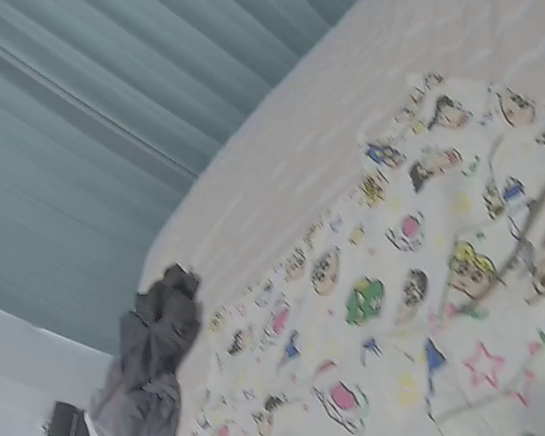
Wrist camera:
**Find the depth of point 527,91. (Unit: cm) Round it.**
29 centimeters

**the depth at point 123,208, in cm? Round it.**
201 centimeters

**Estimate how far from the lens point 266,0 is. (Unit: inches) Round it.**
58 inches

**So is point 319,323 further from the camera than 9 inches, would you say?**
yes

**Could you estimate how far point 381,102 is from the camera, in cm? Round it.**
53 centimeters

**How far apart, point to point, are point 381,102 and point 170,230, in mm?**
1167 millimeters

